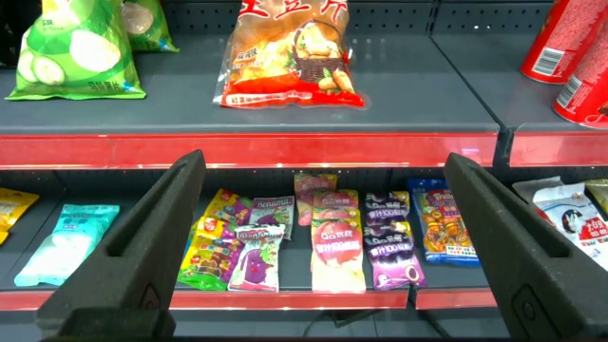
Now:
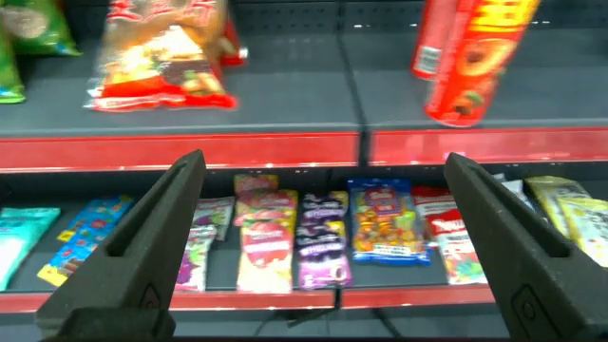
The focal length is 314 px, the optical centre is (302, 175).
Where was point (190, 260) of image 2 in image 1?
[263, 259]
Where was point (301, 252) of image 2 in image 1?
[371, 252]
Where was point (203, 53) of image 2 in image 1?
[338, 51]
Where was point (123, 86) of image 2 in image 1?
[254, 83]
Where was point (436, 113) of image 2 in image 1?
[575, 115]
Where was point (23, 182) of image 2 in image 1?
[81, 179]
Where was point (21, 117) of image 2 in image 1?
[151, 112]
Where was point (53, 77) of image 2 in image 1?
[161, 72]
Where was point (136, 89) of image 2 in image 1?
[268, 86]
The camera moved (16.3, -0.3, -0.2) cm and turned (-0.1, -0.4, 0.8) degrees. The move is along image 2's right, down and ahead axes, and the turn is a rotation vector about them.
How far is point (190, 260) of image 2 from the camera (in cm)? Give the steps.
Match in image 1: (263, 259)
Lens distortion: small
Without the rotation = (263, 259) rotated by (0.1, 0.4, -0.8) degrees = (266, 259)
Parallax in x = 266 - 190 = 76 px
Pixels from centre = 266 - 302 = -36 px
Depth = (focal length · move right - pixels from centre · move ahead) / parallax = (314 · 16.3 - (-36) · (-0.2)) / 76 = (5118.2 - 7.2) / 76 = 5111 / 76 = 67.2 cm
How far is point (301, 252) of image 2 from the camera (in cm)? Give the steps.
Match in image 1: (371, 252)
Lens distortion: small
Without the rotation = (371, 252) rotated by (0.1, 0.4, -0.8) degrees = (374, 251)
Parallax in x = 374 - 301 = 73 px
Pixels from centre = 374 - 302 = 72 px
Depth = (focal length · move right - pixels from centre · move ahead) / parallax = (314 · 16.3 - 72 · (-0.2)) / 73 = (5118.2 - (-14.4)) / 73 = 5132.6 / 73 = 70.3 cm
